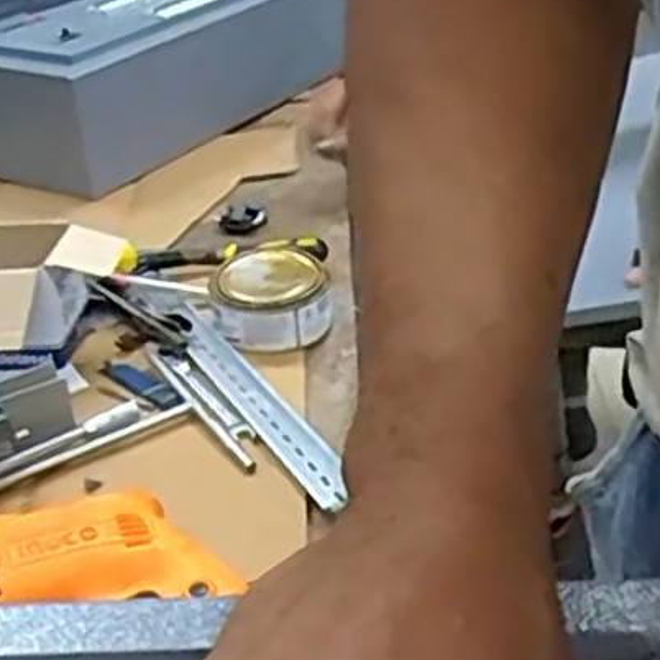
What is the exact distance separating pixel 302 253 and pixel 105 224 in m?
0.344

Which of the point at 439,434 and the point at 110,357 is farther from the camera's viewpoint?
the point at 110,357

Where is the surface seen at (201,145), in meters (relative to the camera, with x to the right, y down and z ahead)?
(-0.166, -0.236, 1.344)

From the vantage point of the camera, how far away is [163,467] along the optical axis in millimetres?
789

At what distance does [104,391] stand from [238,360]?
0.114 m

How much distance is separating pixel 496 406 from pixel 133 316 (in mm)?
706

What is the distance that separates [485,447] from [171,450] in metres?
0.545

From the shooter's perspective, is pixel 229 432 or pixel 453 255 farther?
pixel 229 432

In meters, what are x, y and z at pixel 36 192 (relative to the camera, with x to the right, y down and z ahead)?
(-0.357, -0.167, 1.271)

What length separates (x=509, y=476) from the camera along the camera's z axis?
0.280m

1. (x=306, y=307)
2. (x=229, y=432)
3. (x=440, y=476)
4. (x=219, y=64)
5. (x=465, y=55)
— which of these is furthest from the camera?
(x=219, y=64)

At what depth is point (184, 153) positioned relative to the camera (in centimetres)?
134.9

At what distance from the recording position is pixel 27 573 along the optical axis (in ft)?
1.953

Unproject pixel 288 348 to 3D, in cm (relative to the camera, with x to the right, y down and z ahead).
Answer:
(-3.6, 1.5, 89.7)

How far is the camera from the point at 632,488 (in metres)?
0.531

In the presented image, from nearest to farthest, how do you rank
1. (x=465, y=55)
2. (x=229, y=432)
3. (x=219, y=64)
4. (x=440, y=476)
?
(x=440, y=476) → (x=465, y=55) → (x=229, y=432) → (x=219, y=64)

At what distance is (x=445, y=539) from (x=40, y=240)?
709mm

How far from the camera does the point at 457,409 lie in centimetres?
28.2

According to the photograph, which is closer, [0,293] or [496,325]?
[496,325]

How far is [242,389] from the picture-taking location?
2.774ft

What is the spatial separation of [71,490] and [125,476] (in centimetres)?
4.0

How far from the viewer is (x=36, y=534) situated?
622mm

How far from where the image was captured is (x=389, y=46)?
0.334 m
